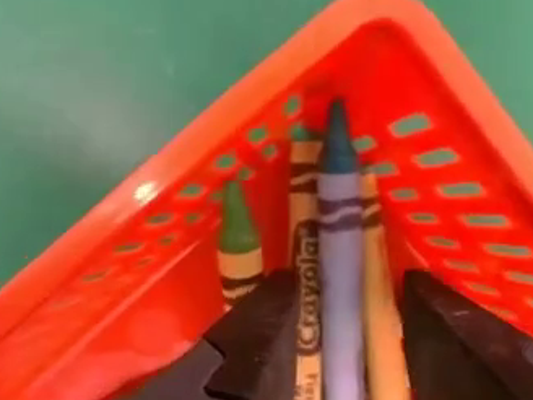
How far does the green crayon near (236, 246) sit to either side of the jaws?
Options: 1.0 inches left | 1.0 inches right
1.0 inches left

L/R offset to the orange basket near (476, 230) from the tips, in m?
0.020 metres right.

